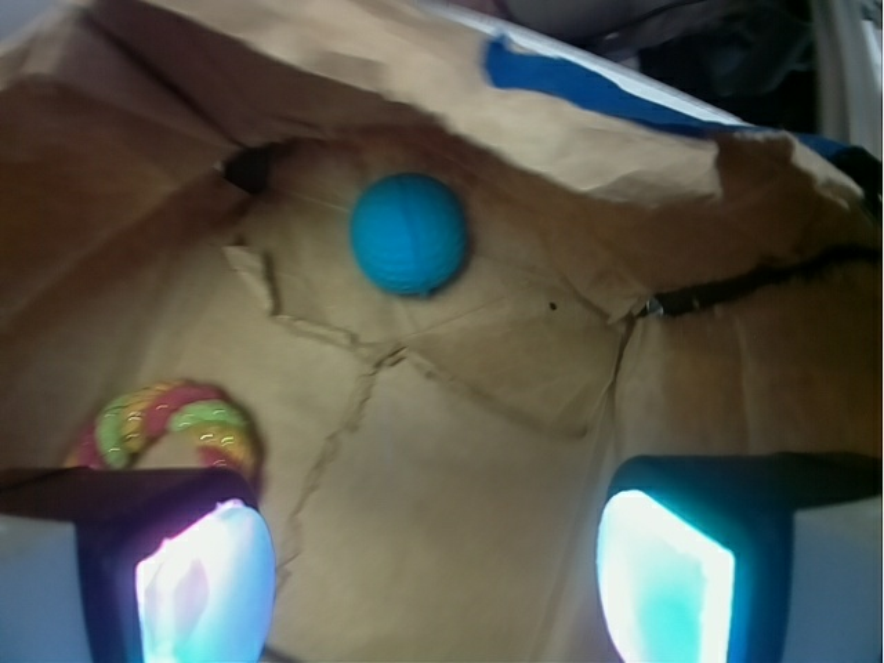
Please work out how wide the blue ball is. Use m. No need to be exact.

I'd say 0.04 m.

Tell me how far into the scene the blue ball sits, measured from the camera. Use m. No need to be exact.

Depth: 0.14 m.

